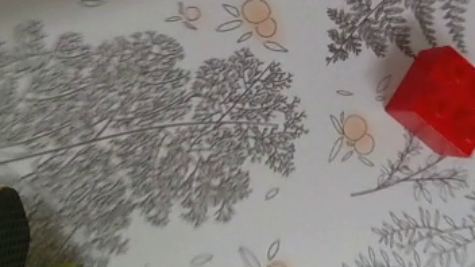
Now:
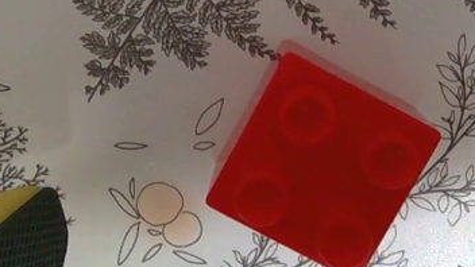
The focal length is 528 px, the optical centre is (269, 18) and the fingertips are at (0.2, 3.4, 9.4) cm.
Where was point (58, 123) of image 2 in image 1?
[309, 74]
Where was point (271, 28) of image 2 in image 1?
[415, 44]
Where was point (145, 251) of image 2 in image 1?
[343, 155]
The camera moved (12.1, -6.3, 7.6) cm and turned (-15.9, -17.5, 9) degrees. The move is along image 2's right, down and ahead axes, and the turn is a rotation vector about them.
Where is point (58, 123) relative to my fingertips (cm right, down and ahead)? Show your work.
In image 1: (309, 74)
Lens distortion: small
Without the rotation = (309, 74) rotated by (15.9, 17.5, -9) degrees = (480, -97)
Parallax in x = 480 - 58 = 422 px
Pixels from centre = 480 - 269 = 211 px
Depth = (focal length × move right - pixels from centre × move ahead) / parallax = (528 × 12.1 - 211 × 7.6) / 422 = (6388.8 - 1603.6) / 422 = 4785.2 / 422 = 11.3 cm
Right of the camera = (x - centre x) × depth / focal length = (58 - 269) × 11.3 / 528 = -4.5 cm
Down from the camera = (y - centre y) × depth / focal length = (123 - 18) × 11.3 / 528 = 2.2 cm
From the fingertips = (right, down, depth) - fingertips = (-4.5, 2.2, 11.3) - (0.2, 3.4, 9.4) = (-4.7, -1.2, 1.9) cm
Would closing now pinch that exact spot? no
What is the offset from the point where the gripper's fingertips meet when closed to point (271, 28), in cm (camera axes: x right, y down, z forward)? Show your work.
In image 1: (415, 44)
Lens distortion: small
Without the rotation = (415, 44) rotated by (15.9, 17.5, -9) degrees = (611, -155)
Parallax in x = 611 - 271 = 340 px
Pixels from centre = 611 - 269 = 342 px
Depth = (focal length × move right - pixels from centre × move ahead) / parallax = (528 × 12.1 - 342 × 7.6) / 340 = (6388.8 - 2599.2) / 340 = 3789.6 / 340 = 11.1 cm
Right of the camera = (x - centre x) × depth / focal length = (271 - 269) × 11.1 / 528 = 0.0 cm
Down from the camera = (y - centre y) × depth / focal length = (28 - 18) × 11.1 / 528 = 0.2 cm
From the fingertips = (right, down, depth) - fingertips = (0.0, 0.2, 11.1) - (0.2, 3.4, 9.4) = (-0.2, -3.2, 1.7) cm
Would closing now pinch that exact spot? no
